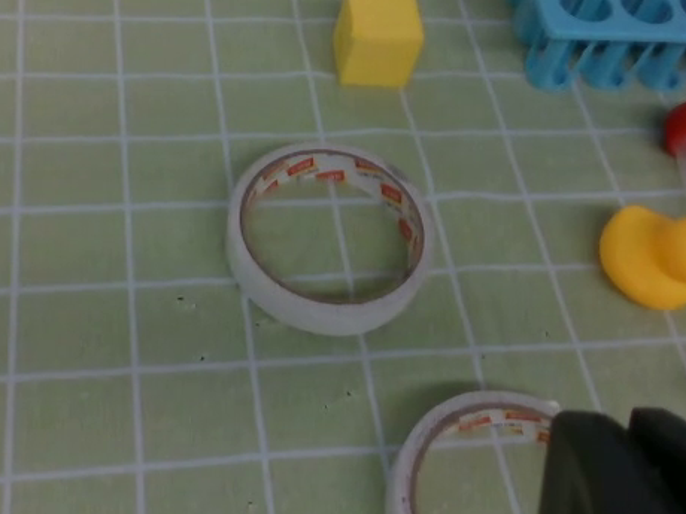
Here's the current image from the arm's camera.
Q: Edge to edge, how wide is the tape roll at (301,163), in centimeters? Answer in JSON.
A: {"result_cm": 9.6}
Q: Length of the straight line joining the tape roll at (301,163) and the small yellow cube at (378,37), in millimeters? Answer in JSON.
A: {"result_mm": 82}
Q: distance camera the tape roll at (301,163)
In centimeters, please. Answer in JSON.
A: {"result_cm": 45.1}
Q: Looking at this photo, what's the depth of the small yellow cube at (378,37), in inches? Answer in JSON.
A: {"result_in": 18.6}
